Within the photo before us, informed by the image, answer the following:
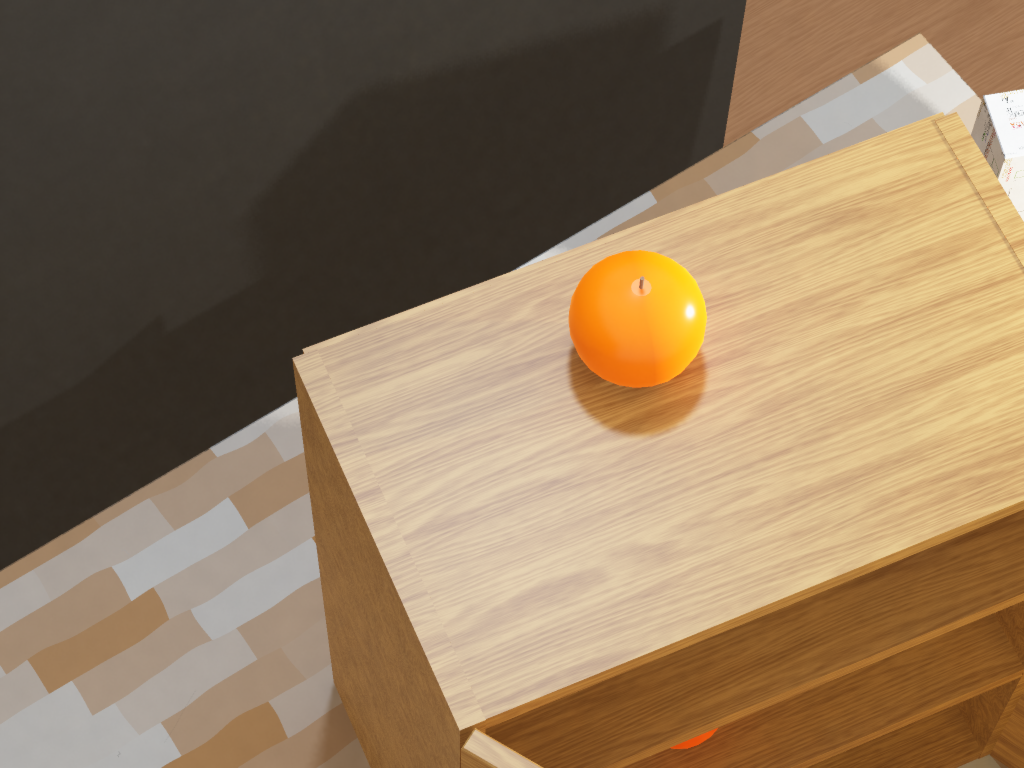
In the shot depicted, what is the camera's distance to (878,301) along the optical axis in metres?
1.520

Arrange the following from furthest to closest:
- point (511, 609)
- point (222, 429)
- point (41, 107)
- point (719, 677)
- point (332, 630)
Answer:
point (222, 429) → point (41, 107) → point (332, 630) → point (719, 677) → point (511, 609)

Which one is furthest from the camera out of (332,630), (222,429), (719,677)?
(222,429)

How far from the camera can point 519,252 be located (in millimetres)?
2667

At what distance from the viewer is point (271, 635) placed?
6.473 ft

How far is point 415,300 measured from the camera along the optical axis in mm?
2609

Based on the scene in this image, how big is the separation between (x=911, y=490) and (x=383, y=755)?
0.508m

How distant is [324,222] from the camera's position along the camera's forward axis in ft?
7.781

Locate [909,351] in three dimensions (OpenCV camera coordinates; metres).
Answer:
(0.232, -0.019, 1.505)

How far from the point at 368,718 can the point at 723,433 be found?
451 millimetres

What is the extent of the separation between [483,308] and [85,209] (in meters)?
0.694

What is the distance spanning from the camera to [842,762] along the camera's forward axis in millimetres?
1916

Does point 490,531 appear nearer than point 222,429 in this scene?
Yes

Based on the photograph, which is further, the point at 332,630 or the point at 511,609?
the point at 332,630

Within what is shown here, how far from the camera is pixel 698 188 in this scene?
216.5 cm

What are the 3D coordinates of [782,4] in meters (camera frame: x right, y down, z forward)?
(0.332, -0.466, 3.171)

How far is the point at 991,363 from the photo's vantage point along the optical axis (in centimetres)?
150.2

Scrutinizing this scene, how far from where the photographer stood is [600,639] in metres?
1.419

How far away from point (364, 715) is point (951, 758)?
44.2cm

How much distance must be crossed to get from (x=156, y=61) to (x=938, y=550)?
0.756m

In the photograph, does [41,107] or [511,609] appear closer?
[511,609]

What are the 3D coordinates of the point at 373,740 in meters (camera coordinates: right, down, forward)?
(-0.098, 0.253, 1.835)

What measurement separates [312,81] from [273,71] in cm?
5.6
